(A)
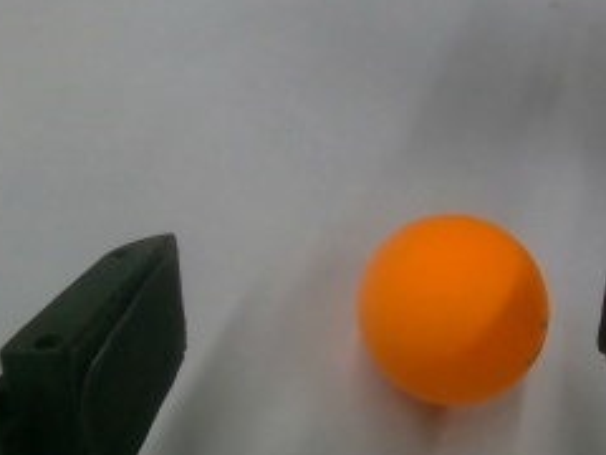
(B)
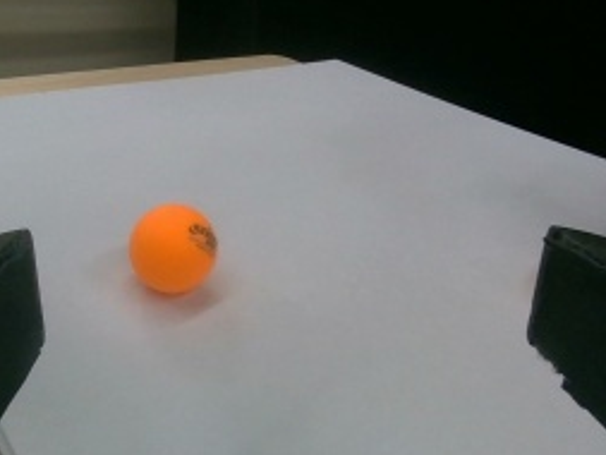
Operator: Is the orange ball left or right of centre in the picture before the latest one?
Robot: Right.
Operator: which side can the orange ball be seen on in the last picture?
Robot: Left.
